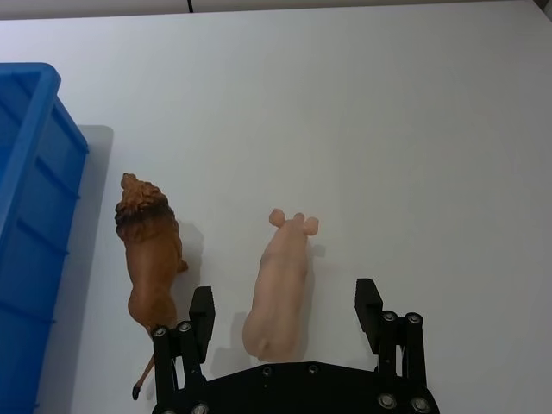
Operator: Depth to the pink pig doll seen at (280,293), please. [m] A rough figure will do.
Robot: Looks like 0.19 m.
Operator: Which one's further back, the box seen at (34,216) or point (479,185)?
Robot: That's point (479,185).
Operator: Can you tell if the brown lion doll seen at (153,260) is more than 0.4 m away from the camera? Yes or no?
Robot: No.
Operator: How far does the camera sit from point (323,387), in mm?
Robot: Looks like 105 mm.
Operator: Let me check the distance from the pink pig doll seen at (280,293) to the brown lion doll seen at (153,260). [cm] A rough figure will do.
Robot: Estimated: 7 cm.
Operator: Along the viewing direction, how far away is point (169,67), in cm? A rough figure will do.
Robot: Close to 34 cm.
